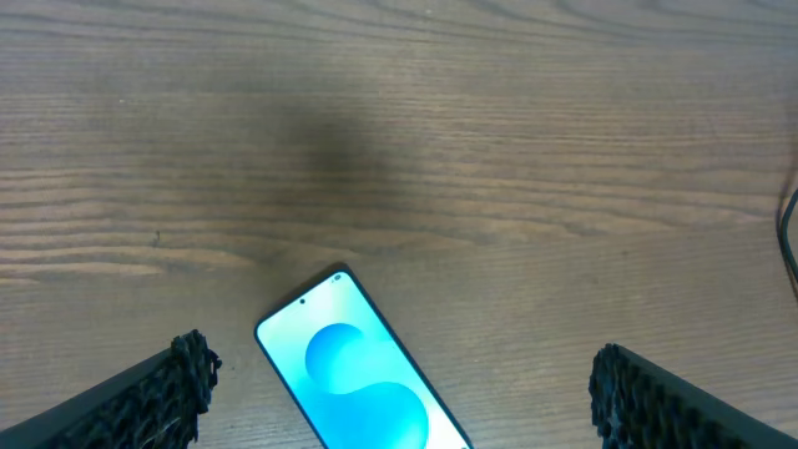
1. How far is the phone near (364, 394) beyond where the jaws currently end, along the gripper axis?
0.115 meters
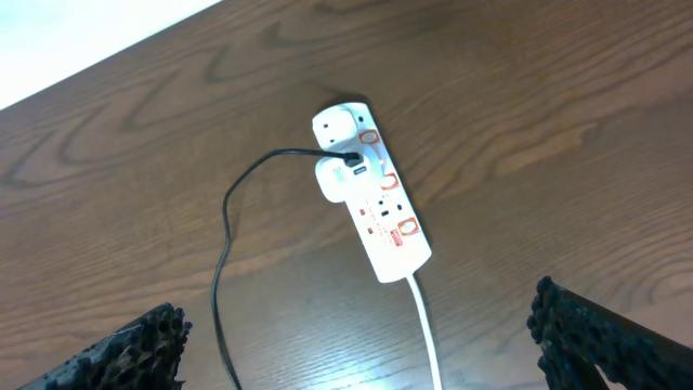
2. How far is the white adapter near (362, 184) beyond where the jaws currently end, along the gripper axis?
0.263 meters
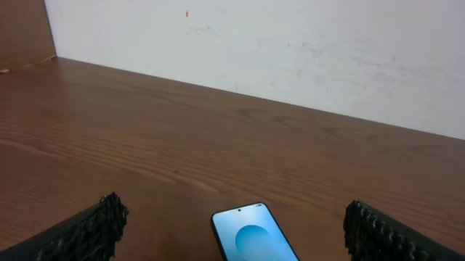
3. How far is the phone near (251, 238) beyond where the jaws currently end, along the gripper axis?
0.109 meters
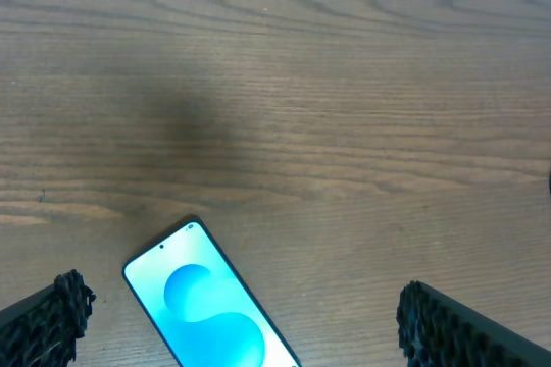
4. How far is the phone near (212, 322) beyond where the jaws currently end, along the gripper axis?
0.115 meters
